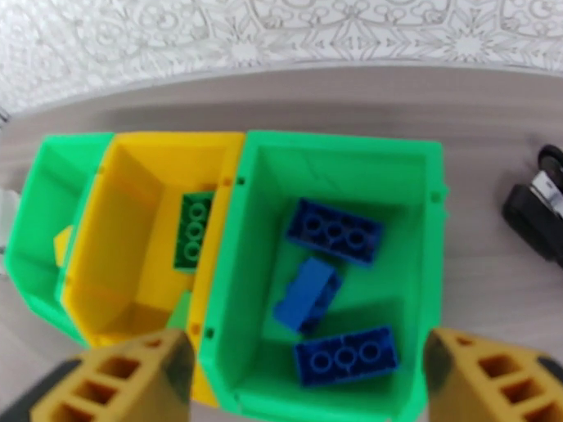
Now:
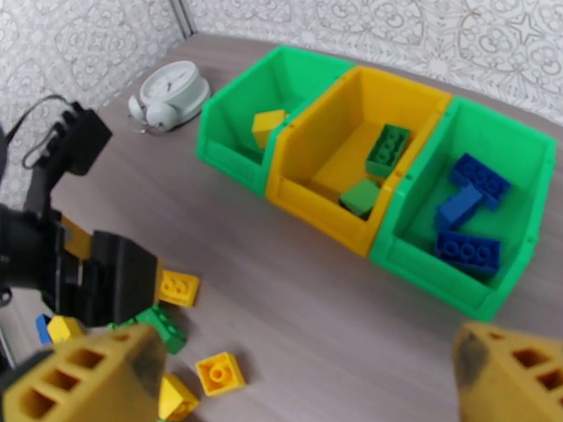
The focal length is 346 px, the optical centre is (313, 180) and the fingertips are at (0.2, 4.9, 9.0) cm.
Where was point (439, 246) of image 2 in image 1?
[303, 364]
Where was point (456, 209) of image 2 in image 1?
[303, 303]
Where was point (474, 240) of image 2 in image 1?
[351, 338]
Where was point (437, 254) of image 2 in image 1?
[303, 378]
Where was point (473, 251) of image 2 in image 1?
[354, 354]
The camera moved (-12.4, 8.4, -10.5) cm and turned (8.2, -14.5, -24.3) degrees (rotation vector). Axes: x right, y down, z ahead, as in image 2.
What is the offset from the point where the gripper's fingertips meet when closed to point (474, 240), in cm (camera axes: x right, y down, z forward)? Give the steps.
In image 1: (351, 338)
Lens distortion: small
Without the rotation = (351, 338) rotated by (-8.2, 14.5, 24.3) degrees = (358, 430)
Parallax in y = 430 − 240 = 190 px
Pixels from centre = 430 − 180 = 250 px
Depth = (focal length × move down − pixels from centre × move ahead) / parallax = (346 × 8.4 − 250 × (-10.5)) / 190 = (2906.4 − (-2625)) / 190 = 5531.4 / 190 = 29.1 cm
Right of the camera ≈ 15.1 cm
Down from the camera ≈ 5.6 cm
Offset = (right, down, depth) − fingertips = (15.1, 5.6, 29.1) − (0.2, 4.9, 9.0) = (14.9, 0.7, 20.1) cm
If I closed now, would that point be between the fingertips? no
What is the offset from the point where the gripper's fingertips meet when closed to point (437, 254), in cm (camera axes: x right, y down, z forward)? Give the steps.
In image 1: (303, 378)
Lens distortion: too large to triangulate
Estimated depth ≈ 28.0 cm
Right of the camera ≈ 10.8 cm
Down from the camera ≈ 6.5 cm
Offset = (right, down, depth) − fingertips = (10.8, 6.5, 28.0) − (0.2, 4.9, 9.0) = (10.6, 1.6, 19.0) cm
If I closed now, would that point be between the fingertips? no
